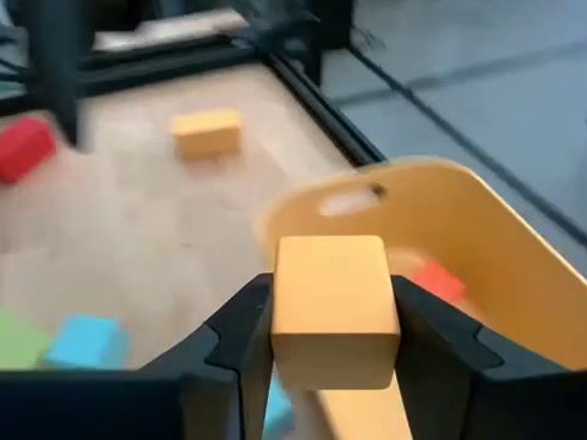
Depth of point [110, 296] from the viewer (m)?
0.28 meters
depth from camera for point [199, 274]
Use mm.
293 millimeters
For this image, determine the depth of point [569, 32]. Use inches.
104 inches
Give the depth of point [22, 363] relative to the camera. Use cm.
22 centimeters
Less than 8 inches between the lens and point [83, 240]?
no
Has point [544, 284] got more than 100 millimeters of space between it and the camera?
yes
